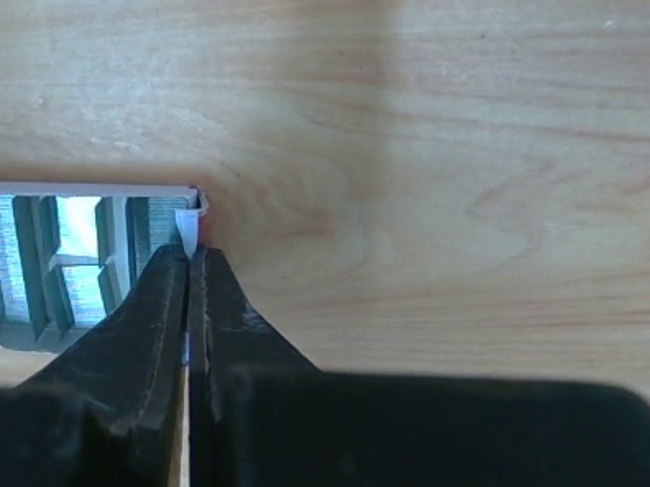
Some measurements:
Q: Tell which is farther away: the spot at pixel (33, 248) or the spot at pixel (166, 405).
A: The spot at pixel (33, 248) is farther.
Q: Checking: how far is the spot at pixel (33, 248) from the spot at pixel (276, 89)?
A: roughly 0.06 metres
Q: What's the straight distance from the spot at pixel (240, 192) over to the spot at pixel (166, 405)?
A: I'd say 0.08 metres.
